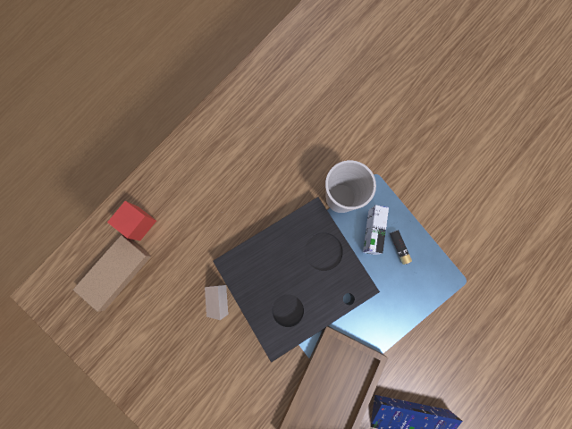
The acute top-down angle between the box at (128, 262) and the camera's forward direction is 39 degrees.
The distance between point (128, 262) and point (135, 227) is 2.2 inches.
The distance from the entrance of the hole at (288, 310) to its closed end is 0.9 inches.
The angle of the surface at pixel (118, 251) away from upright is 90 degrees.
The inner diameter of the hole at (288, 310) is 1.7 inches.
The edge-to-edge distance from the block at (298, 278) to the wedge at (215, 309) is 0.2 inches.
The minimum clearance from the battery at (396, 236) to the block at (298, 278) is 2.2 inches.
